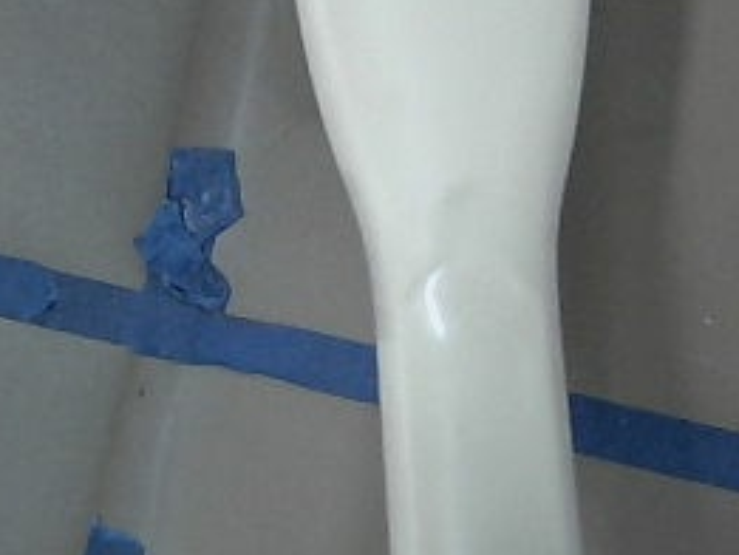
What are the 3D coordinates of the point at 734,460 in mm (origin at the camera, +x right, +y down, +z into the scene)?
(61, 31, 222)

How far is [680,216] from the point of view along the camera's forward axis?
217mm

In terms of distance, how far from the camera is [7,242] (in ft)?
0.722

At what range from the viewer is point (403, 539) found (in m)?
0.177

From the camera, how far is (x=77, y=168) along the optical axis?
8.58 inches

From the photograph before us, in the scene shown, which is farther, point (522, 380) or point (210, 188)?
point (210, 188)

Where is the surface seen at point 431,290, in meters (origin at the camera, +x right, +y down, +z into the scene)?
(0.008, 0.002, 0.170)

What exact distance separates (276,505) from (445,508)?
0.191 feet

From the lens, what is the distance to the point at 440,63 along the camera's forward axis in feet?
0.537

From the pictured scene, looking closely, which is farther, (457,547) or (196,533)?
(196,533)

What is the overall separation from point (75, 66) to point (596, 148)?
86mm

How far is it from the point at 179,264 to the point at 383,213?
60 millimetres

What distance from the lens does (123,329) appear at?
221 millimetres

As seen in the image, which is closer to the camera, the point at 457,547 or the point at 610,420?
the point at 457,547

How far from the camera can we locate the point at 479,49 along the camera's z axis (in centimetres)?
16.4

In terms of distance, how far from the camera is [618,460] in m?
0.222

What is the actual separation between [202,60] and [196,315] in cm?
4.2

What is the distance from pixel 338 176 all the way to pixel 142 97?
3.5 cm

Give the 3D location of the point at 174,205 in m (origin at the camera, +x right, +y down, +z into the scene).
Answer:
(-0.032, -0.012, 0.218)

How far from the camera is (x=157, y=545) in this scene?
22.5 cm
